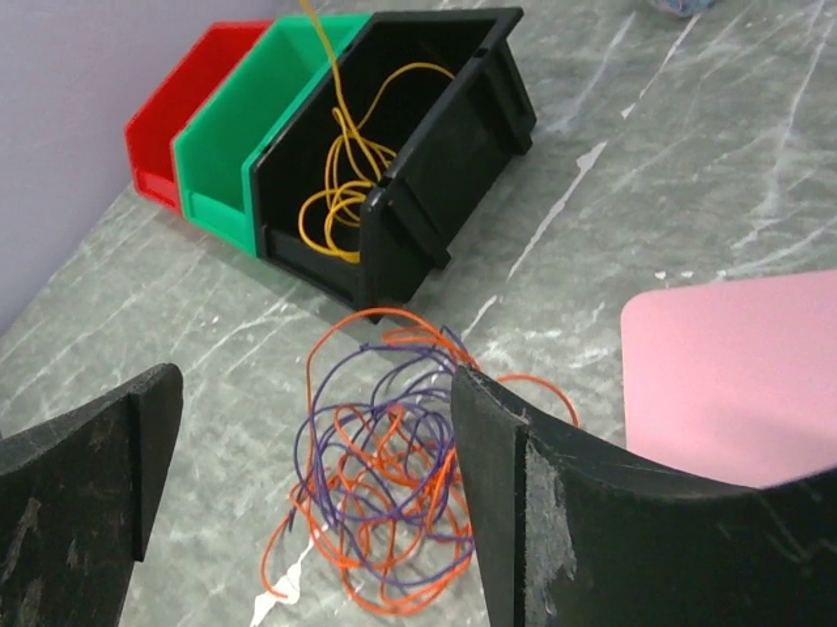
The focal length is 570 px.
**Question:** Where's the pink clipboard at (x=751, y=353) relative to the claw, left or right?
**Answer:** right

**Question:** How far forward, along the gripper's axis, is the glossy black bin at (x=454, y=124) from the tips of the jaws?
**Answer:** 19.1 cm

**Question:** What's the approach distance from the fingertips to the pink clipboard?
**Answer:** 5.2 cm

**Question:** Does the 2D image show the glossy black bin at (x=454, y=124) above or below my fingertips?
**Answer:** above

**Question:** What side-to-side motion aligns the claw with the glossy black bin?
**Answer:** right by 6.9 cm

